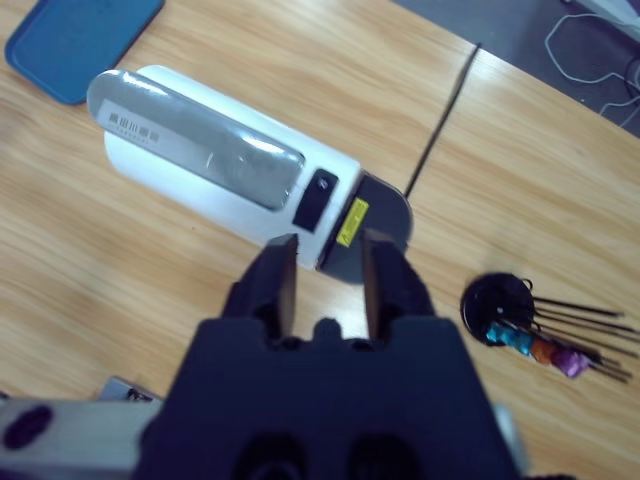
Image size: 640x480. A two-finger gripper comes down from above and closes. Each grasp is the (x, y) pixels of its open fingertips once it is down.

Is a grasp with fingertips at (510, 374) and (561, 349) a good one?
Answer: No

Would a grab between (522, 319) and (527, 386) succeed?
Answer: No

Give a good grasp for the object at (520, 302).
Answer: [[558, 318], [558, 385]]

